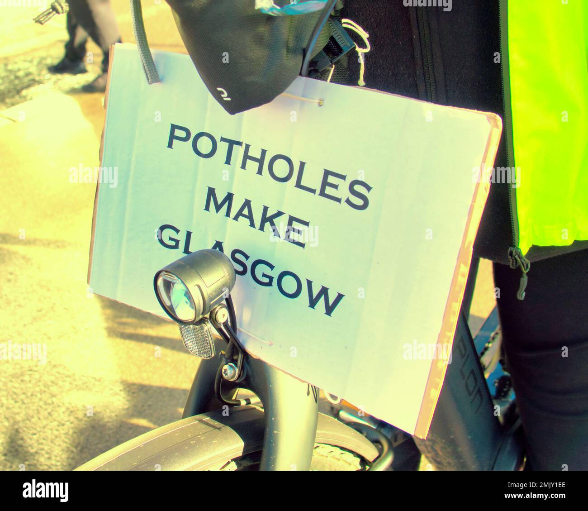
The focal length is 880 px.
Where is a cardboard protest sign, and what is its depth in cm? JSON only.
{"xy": [301, 221], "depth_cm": 101.6}
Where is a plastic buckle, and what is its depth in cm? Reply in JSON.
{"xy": [331, 49], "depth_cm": 103.6}
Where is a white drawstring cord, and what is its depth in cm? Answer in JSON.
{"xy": [358, 49], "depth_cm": 104.1}
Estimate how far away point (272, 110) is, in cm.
102.6
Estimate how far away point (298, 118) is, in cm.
100.9
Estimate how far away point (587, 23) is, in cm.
97.6
